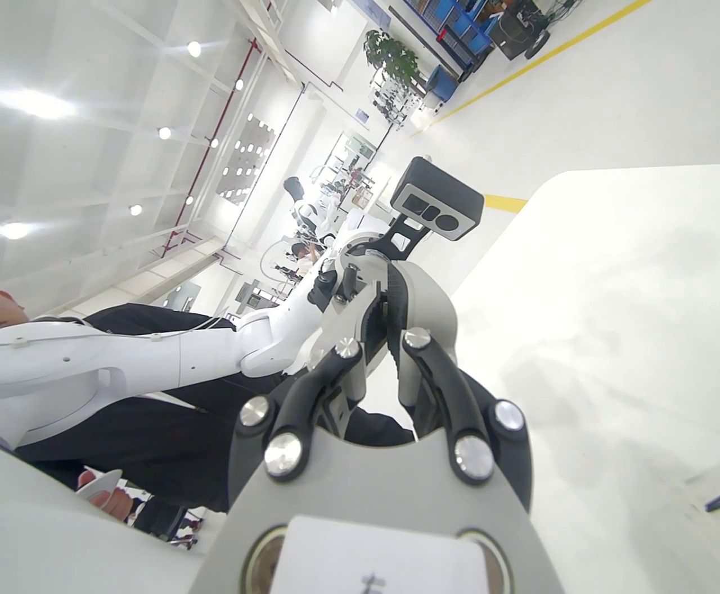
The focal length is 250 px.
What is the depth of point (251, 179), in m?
6.485
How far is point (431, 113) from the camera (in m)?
5.219
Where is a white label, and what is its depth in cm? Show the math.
Pixel: (326, 556)
Endpoints: (281, 555), (482, 555)
Span in the image = 482 - 281 = 201 px
Actual span ~ 3.6 cm
Distance = focal length * actual span / span in the image = 250 * 3.6 / 201 = 4.5 cm
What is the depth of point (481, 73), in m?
3.870
